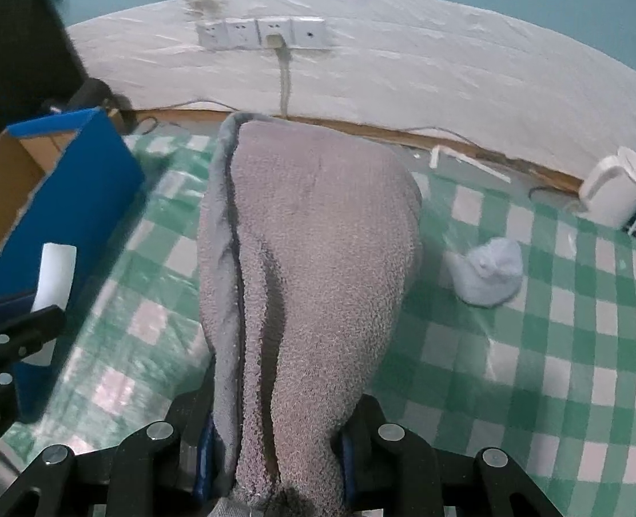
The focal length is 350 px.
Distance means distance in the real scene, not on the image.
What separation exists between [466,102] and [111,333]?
865 mm

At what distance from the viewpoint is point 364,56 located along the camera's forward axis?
2.417ft

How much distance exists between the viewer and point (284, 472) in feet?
0.258

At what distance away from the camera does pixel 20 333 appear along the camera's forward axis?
0.115 metres

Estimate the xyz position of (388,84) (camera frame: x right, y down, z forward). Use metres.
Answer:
(0.183, -0.428, 0.787)

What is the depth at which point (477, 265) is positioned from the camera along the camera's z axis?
0.857 feet

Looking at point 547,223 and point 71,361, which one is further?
point 547,223

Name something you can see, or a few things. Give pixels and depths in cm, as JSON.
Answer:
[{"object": "fuzzy grey slipper", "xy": [302, 307], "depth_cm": 10.4}]

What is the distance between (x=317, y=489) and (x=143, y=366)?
0.236 metres

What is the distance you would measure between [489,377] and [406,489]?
0.246m

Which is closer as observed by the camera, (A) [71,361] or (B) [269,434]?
(B) [269,434]

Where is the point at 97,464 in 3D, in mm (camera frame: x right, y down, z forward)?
(-52, 50, 62)

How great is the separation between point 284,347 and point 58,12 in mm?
1270

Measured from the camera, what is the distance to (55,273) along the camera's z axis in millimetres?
154

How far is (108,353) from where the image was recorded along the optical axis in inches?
10.15

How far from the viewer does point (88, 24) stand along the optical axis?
2.395ft

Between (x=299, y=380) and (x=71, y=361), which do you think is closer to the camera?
(x=299, y=380)

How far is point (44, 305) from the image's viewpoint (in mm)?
147
